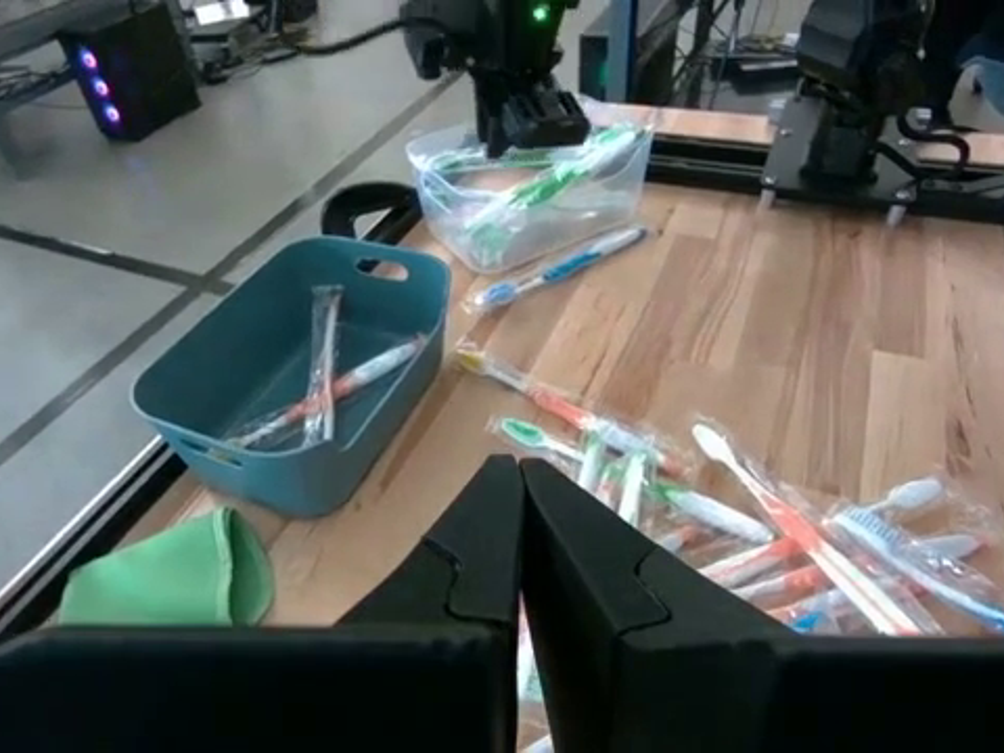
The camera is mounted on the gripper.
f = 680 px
If a spotlight crossed the photo starting at the right edge, would it light the grey-blue plastic bin near x=229, y=375 after or before lighting the centre? after
Relative to the grey-blue plastic bin near x=229, y=375, is the camera's pointing error a leftward one? no
